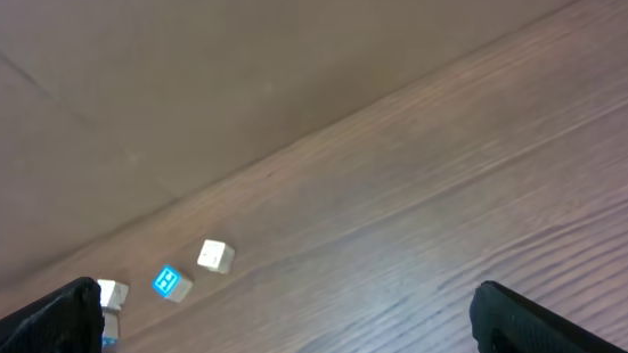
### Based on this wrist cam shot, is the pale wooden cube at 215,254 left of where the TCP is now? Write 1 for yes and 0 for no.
1

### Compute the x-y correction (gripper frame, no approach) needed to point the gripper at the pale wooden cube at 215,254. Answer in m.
0.098 m left, 0.213 m down

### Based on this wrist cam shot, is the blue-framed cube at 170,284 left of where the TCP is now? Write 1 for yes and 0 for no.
1

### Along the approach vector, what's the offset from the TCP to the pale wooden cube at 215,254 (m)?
0.287 m

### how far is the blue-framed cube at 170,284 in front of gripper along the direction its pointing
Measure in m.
0.270 m

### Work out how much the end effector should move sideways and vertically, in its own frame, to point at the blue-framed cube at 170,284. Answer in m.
0.152 m left, 0.245 m down

